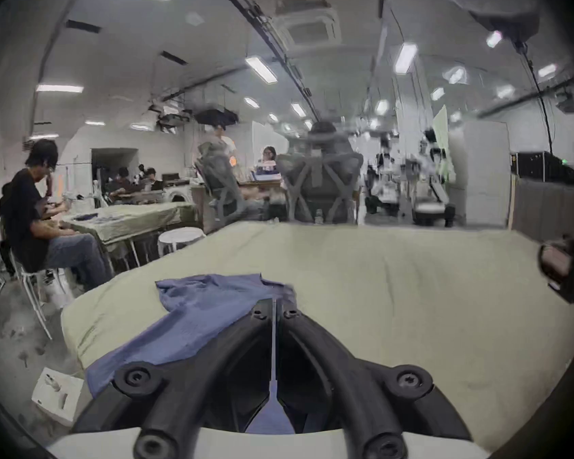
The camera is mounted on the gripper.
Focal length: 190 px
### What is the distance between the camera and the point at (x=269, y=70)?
3.39 m

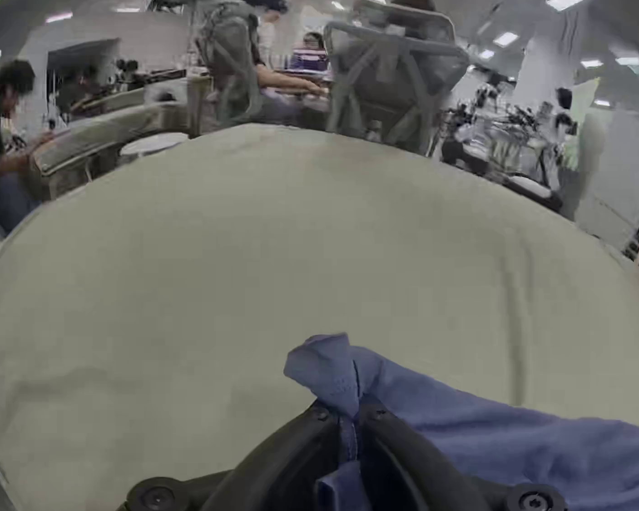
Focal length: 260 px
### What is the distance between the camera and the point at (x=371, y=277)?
0.27 m

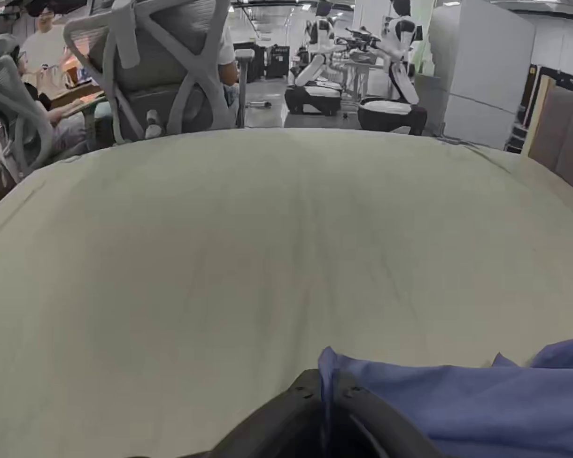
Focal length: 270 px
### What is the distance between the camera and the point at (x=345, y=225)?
0.34 m

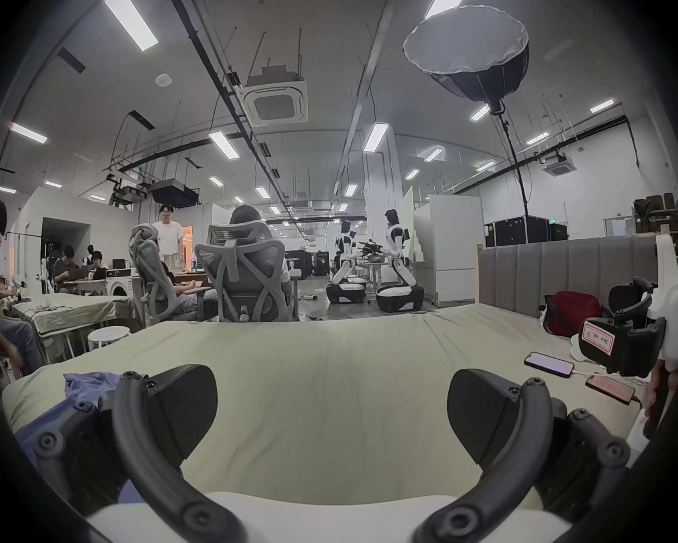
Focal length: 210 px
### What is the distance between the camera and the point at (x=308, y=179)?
7.55 m

